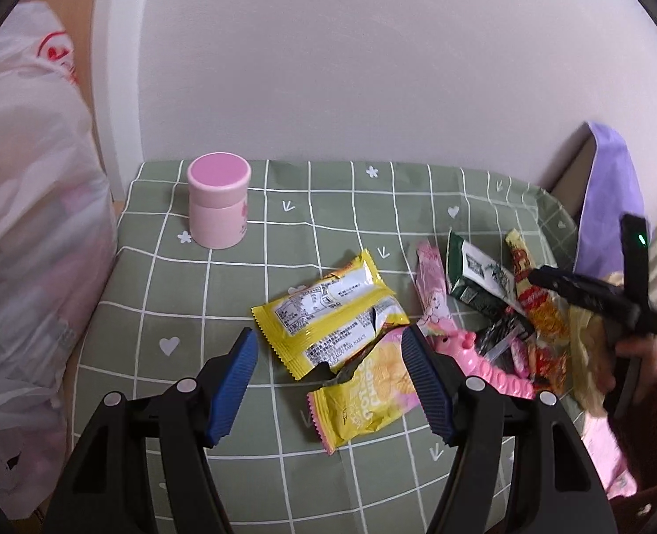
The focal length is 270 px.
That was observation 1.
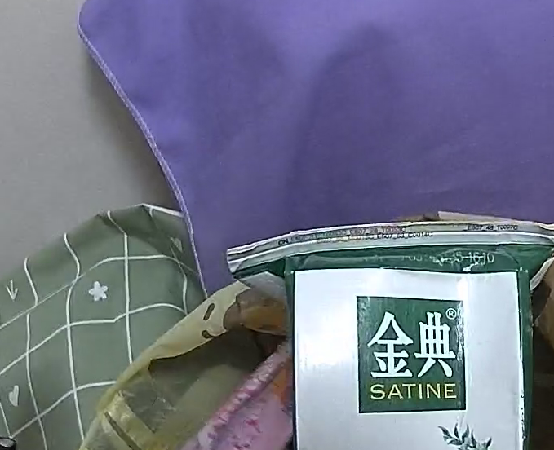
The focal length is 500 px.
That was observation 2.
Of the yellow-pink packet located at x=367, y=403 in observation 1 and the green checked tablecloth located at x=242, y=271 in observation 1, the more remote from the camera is the green checked tablecloth.
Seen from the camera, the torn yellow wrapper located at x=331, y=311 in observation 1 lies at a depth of 19 cm.
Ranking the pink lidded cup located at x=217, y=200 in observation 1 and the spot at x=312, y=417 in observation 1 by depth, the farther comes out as the pink lidded cup located at x=217, y=200 in observation 1.
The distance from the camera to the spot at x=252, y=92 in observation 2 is 26 cm.
